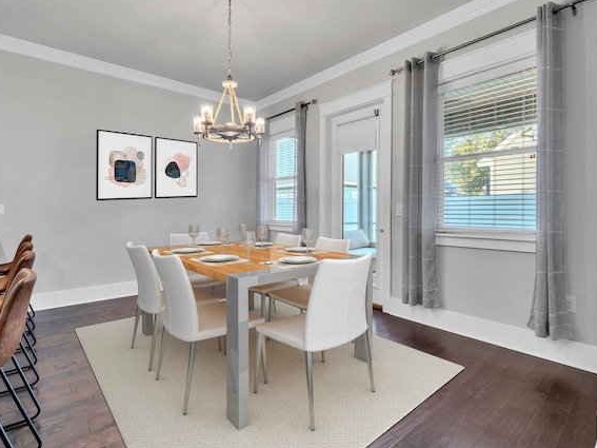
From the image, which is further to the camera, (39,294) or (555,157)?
(39,294)

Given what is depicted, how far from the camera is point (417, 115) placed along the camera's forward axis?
10.6ft

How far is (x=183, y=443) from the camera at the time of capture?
5.42 feet

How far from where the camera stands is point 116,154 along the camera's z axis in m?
4.13

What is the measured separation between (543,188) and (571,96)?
0.66 metres

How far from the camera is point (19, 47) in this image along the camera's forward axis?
11.2 ft

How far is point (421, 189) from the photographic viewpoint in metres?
3.25

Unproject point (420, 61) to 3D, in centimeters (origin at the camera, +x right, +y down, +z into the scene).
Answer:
(115, -153, 324)

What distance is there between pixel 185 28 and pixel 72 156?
1.95 meters

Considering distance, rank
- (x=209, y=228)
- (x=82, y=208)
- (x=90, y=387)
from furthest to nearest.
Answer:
(x=209, y=228), (x=82, y=208), (x=90, y=387)

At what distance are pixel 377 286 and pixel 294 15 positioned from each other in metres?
2.81

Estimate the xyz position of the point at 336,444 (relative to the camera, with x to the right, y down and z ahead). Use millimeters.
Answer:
(175, 1029, 1657)

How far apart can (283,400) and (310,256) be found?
2.96ft

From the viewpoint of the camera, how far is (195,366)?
2.42m

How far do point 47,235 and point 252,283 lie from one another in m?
3.12

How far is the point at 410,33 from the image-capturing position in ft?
11.0

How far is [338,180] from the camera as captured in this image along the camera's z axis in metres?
4.41

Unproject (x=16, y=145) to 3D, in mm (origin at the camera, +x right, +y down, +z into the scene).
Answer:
(-2929, -810, 3488)

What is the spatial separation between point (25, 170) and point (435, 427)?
4.28 m

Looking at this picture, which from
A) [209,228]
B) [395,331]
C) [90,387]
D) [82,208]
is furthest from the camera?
[209,228]

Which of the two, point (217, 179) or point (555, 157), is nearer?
point (555, 157)

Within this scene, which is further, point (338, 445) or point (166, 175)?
point (166, 175)

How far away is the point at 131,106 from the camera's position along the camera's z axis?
4.21m
